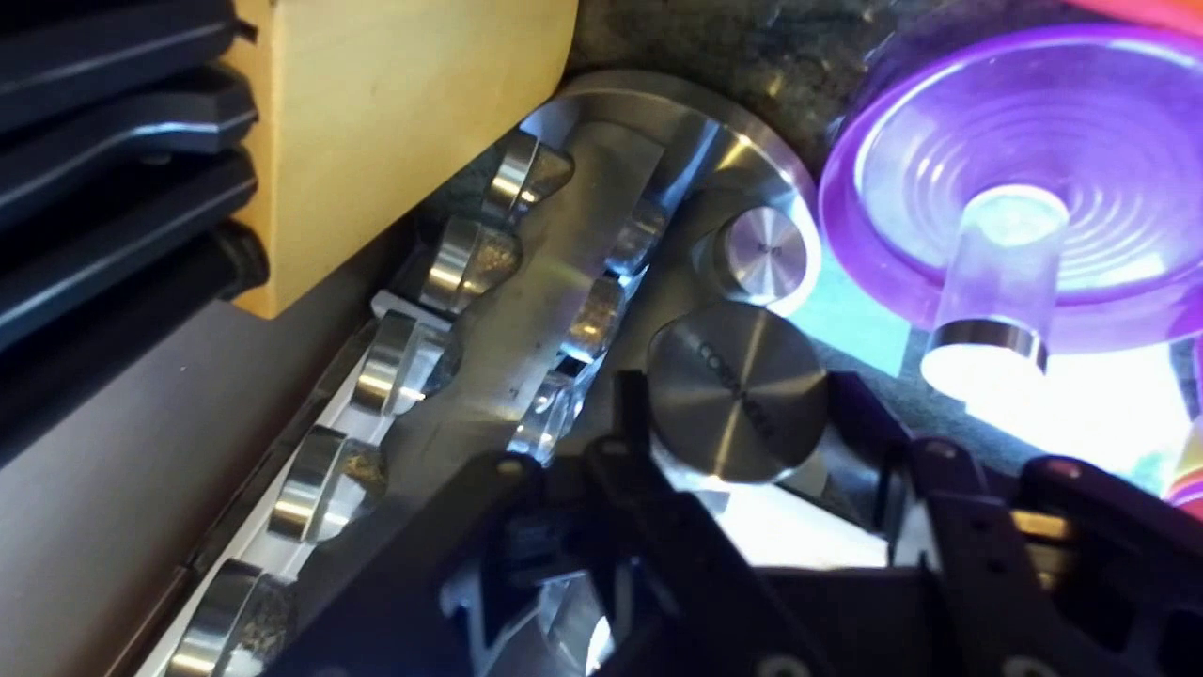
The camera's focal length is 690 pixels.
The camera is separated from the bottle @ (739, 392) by 0.153 m.
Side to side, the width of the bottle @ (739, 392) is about 0.040 m.
